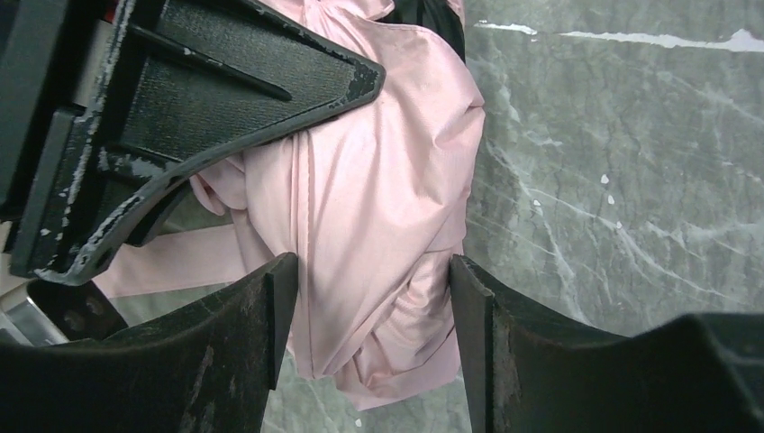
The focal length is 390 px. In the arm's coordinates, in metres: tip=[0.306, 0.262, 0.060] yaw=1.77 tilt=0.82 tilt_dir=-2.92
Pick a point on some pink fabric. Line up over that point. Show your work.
Pink fabric: pixel (346, 194)
Spot straight below the gripper: (374, 263)
Offset right in the picture ≈ -0.009 m
Offset up in the picture ≈ 0.026 m
Picture right, in the arm's axes = (cos(yaw), sin(yaw)) = (cos(1.77), sin(1.77)) = (-0.198, 0.980)
Picture up, in the arm's axes = (-sin(yaw), cos(yaw)) = (-0.980, -0.198)
Move = offset right × picture right + offset up × picture up = -0.009 × (-0.198, 0.980) + 0.026 × (-0.980, -0.198) = (-0.024, -0.014) m
Target = tip + move = (0.306, 0.262) + (-0.024, -0.014) = (0.282, 0.248) m
Distance to move = √((-0.024)² + (-0.014)²) = 0.028 m
Lined up before moving (within 0.02 m)? 0.028 ≥ 0.02, so no
